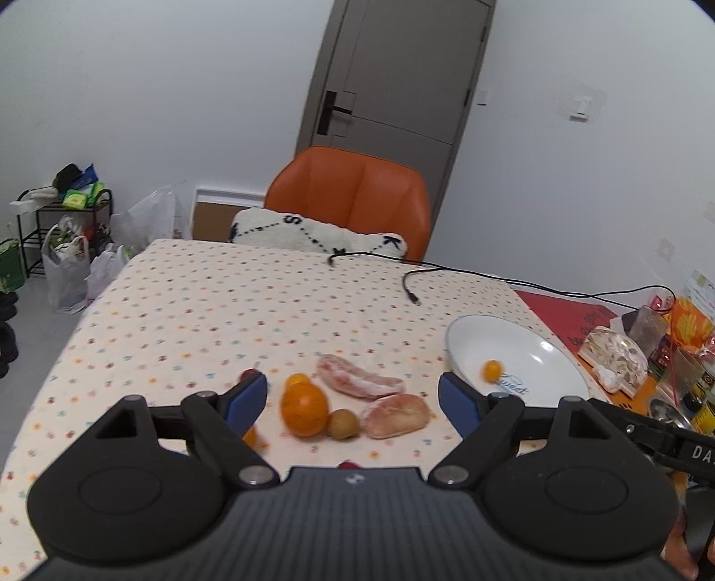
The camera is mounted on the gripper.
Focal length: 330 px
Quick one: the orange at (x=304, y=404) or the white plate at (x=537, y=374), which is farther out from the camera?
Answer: That's the white plate.
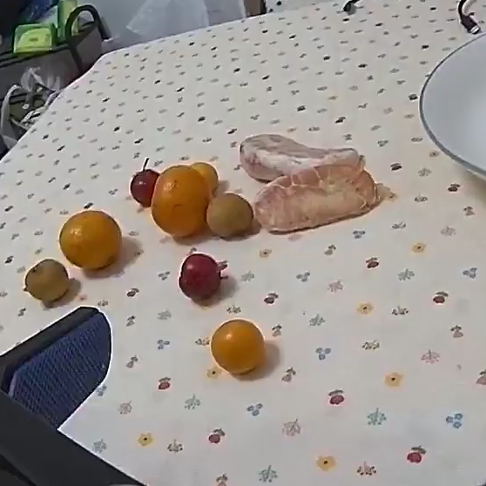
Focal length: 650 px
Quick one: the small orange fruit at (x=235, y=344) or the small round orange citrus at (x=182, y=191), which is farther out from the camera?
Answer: That's the small round orange citrus.
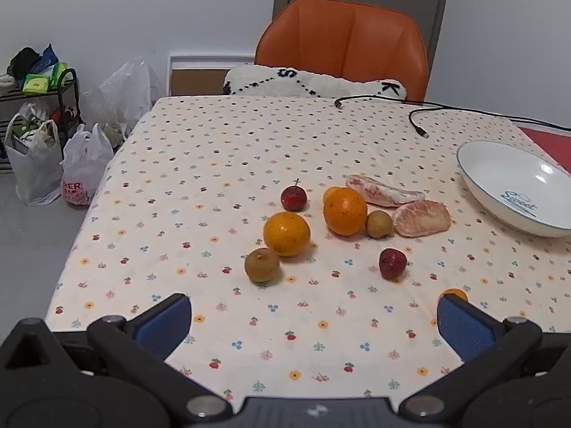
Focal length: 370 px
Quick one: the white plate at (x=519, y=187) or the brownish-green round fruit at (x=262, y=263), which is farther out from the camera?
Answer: That's the white plate.
